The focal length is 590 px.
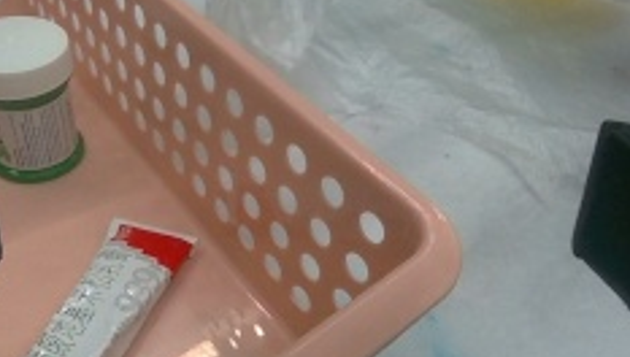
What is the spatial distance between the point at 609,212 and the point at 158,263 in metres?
0.152

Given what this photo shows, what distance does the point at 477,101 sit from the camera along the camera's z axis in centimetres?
31.7

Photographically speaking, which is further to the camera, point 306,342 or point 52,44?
point 52,44

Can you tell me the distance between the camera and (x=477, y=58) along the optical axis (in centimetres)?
34.8

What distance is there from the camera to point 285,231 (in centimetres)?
18.1

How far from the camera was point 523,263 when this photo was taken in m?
0.243

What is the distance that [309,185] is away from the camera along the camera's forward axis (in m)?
0.163

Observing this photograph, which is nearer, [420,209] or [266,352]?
[420,209]

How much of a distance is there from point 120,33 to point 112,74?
0.023 m

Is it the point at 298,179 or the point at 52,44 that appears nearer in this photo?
the point at 298,179

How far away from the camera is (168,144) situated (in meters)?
0.222

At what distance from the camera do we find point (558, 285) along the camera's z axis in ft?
0.780

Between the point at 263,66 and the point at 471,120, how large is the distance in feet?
0.539

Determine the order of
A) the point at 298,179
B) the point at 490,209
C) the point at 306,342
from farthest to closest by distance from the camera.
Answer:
the point at 490,209 > the point at 298,179 > the point at 306,342

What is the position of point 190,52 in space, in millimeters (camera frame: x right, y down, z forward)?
(-41, -41, 188)

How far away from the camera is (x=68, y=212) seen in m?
0.223

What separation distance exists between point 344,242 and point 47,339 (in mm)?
94

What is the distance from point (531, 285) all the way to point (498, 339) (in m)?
0.032

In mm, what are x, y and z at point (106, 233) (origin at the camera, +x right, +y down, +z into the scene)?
(-78, 21, 214)

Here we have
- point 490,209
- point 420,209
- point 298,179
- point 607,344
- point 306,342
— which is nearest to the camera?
point 306,342

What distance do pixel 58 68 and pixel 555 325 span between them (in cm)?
20.5

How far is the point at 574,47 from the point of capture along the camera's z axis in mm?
372

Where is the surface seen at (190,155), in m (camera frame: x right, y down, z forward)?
(-0.046, -0.008, 0.212)
